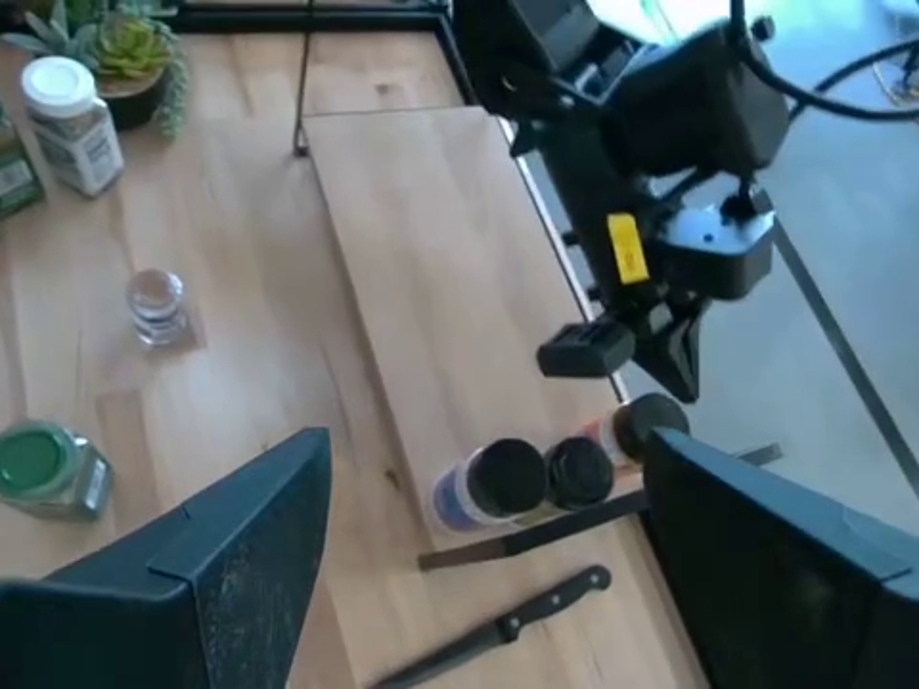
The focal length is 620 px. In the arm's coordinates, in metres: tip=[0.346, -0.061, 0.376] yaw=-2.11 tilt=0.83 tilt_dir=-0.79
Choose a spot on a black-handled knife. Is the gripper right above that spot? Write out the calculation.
Black-handled knife: at (521, 613)
Where the gripper would land: (304, 590)
Offset right in the image ≈ 0.166 m
Offset up in the image ≈ -0.013 m
Image right, in the arm's axes = (cos(yaw), sin(yaw)) = (cos(-2.11), sin(-2.11)) = (-0.513, -0.858)
Image up, in the arm's axes = (-sin(yaw), cos(yaw)) = (0.858, -0.513)
Move = offset right * image right + offset up * image up = 0.166 * (-0.513, -0.858) + (-0.013) * (0.858, -0.513) = (-0.096, -0.136) m
Target = tip + move = (0.346, -0.061) + (-0.096, -0.136) = (0.250, -0.197) m
Length of the move = sqrt((-0.096)^2 + (-0.136)^2) = 0.166 m
Lined up (within 0.02 m)? 0.166 >= 0.02, so no
